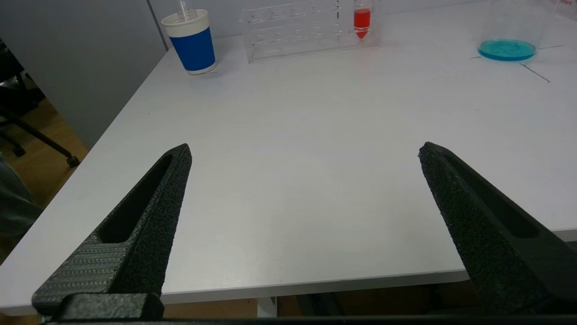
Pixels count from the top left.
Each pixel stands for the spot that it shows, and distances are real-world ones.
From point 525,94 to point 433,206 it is 22.8 cm.
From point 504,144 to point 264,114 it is 27.7 cm.
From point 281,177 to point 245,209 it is 5.2 cm.
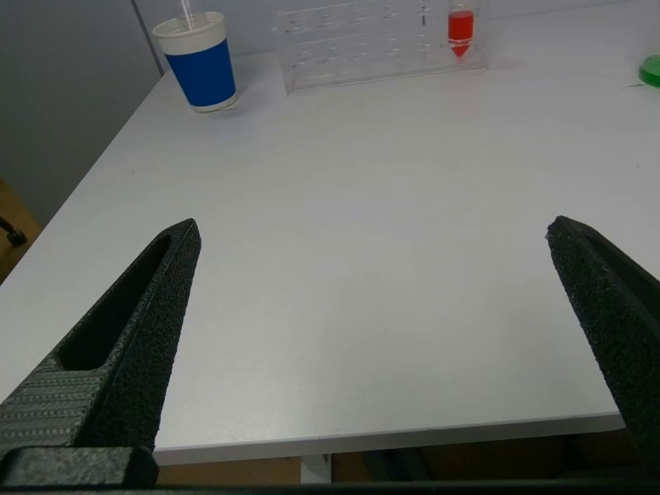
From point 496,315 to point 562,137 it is 21.0 cm.
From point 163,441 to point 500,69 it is 49.4 cm.
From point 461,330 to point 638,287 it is 16.6 cm.
